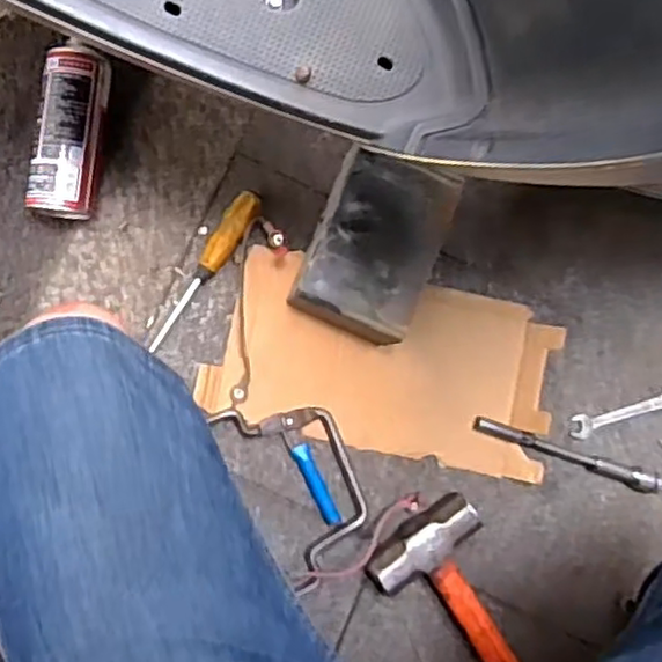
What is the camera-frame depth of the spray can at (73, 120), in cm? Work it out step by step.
Edges: (81, 44), (56, 218)
True size across the view ≈ 17.5 cm
Size in the image = √((81 - 56)² + (218 - 44)²) = 176 px
Focal length ≈ 780 px
Depth = focal length × true size / size in the image = 780 × 17.5 / 176 = 77.6 cm
